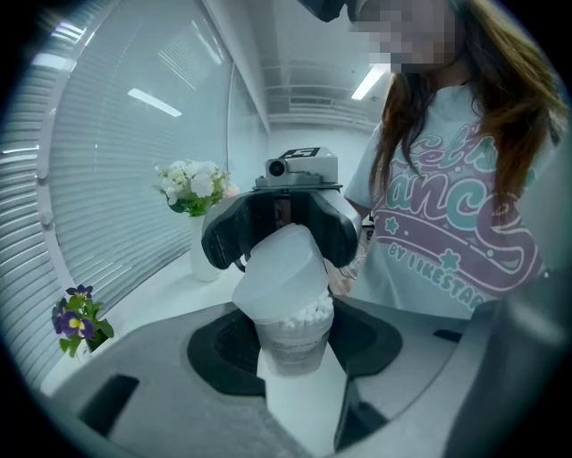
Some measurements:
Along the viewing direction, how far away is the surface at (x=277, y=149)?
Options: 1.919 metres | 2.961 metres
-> 2.961 metres
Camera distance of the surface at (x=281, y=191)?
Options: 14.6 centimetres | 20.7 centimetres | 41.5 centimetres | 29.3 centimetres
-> 14.6 centimetres
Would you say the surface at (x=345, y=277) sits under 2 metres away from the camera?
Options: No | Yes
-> Yes
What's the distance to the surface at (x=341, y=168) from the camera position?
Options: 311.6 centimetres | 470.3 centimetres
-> 311.6 centimetres
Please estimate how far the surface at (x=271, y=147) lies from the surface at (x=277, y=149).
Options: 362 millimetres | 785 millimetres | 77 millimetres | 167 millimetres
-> 167 millimetres
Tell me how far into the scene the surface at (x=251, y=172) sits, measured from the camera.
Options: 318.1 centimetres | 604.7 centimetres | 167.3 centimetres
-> 167.3 centimetres
